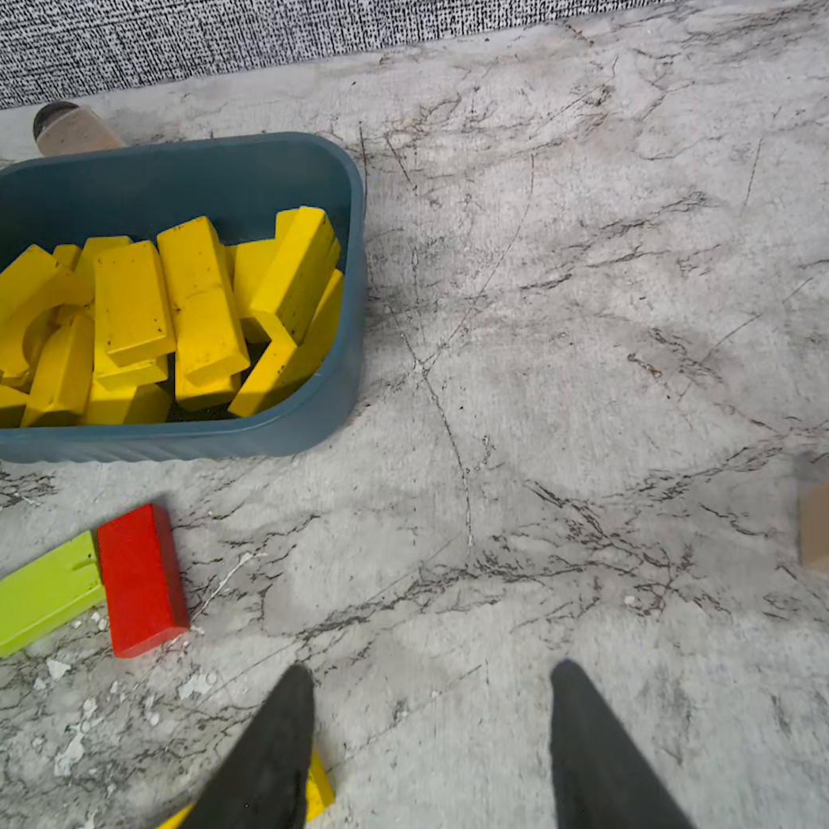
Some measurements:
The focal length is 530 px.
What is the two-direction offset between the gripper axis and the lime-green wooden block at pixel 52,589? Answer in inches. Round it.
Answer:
7 inches to the left and 4 inches down.
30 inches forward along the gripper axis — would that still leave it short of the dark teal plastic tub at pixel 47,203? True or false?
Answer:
False.
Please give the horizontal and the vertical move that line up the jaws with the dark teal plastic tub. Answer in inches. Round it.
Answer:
9 inches to the left and 2 inches up.
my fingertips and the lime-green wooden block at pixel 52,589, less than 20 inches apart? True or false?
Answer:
True.
